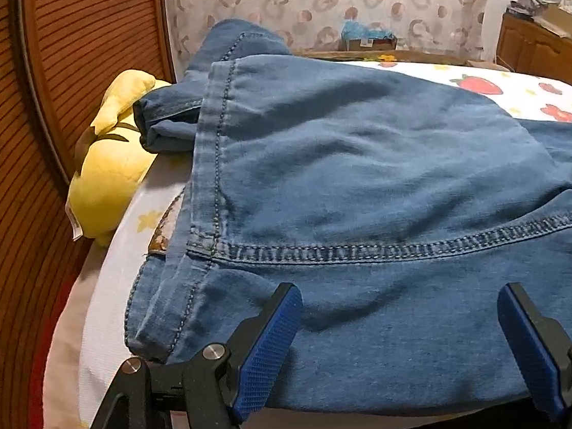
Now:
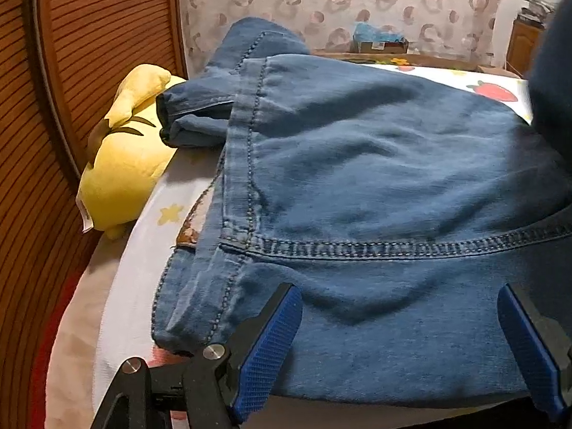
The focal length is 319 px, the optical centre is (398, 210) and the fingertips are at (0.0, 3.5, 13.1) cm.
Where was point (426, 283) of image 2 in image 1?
[395, 287]
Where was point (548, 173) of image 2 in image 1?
[529, 166]
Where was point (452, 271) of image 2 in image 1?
[422, 274]
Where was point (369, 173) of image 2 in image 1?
[339, 173]
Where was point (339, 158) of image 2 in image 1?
[308, 159]
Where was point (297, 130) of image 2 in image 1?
[266, 132]
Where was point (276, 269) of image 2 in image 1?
[240, 275]
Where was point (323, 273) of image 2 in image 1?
[288, 278]
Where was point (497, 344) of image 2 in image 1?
[472, 350]
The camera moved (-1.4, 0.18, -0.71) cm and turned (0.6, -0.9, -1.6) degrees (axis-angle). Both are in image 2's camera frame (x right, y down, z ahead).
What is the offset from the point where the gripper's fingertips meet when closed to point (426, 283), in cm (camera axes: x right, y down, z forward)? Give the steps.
Same point in image 1: (395, 287)
Lens distortion: small
Without the rotation = (395, 287) rotated by (-0.6, 0.9, 1.6) degrees = (398, 290)
Disparity in x = 398 - 426 = -28 px
Pixels from centre = 398 - 398 = 0 px
Depth = (focal length * move right - pixels from centre * move ahead) / disparity = (319 * (-1.4) - 0 * (-0.71)) / (-28) = (-446.6 - 0) / (-28) = -446.6 / (-28) = 16.0 cm
Right of the camera ≈ 1.5 cm
Down from the camera ≈ 3.8 cm
From the fingertips = (right, down, depth) - fingertips = (1.5, 3.8, 16.0) - (0.0, 3.5, 13.1) = (1.5, 0.3, 2.9) cm
Would the fingertips close on that exact spot? no
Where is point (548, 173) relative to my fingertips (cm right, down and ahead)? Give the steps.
Same point in image 1: (529, 166)
Lens distortion: too large to triangulate
Estimated depth ≈ 21.1 cm
Right of the camera ≈ 10.9 cm
Down from the camera ≈ -2.7 cm
From the fingertips = (right, down, depth) - fingertips = (10.9, -2.7, 21.1) - (0.0, 3.5, 13.1) = (10.9, -6.2, 8.0) cm
Would the fingertips close on that exact spot? no
